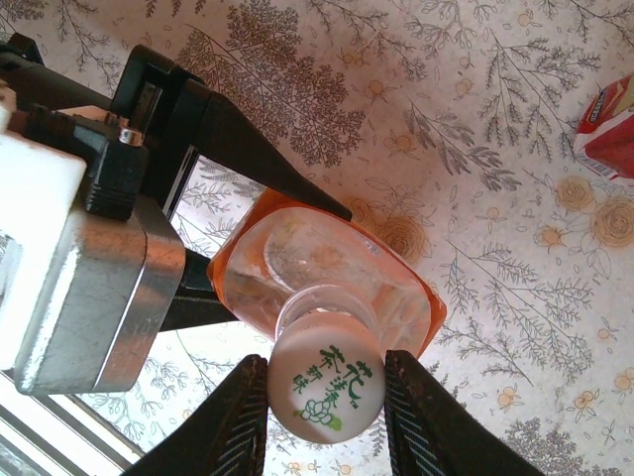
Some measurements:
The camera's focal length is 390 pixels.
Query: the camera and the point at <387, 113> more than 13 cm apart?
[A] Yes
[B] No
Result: [A]
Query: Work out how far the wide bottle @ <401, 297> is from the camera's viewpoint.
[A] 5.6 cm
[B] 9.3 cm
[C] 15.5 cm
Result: [C]
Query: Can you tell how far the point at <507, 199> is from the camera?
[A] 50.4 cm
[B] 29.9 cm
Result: [B]
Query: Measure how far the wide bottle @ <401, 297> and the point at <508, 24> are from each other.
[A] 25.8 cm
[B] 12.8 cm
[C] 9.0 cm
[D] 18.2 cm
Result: [A]
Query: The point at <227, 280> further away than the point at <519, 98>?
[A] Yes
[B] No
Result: [B]
